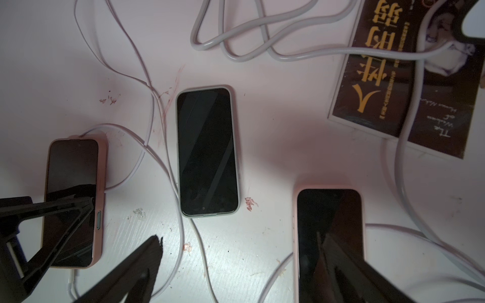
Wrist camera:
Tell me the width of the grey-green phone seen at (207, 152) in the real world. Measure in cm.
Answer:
approximately 7.1 cm
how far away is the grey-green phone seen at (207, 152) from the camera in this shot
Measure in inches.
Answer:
approximately 8.4 in
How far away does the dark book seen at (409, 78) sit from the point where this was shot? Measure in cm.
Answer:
approximately 20.1 cm
